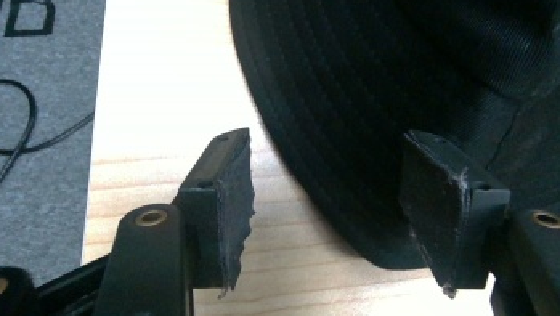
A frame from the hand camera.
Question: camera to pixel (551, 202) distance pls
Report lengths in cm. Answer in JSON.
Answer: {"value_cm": 14.0}

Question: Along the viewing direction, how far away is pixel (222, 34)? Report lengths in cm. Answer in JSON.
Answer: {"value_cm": 16.4}

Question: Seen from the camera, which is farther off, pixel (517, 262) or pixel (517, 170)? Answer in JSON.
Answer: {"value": "pixel (517, 170)"}

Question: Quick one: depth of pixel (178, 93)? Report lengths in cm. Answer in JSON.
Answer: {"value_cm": 15.3}

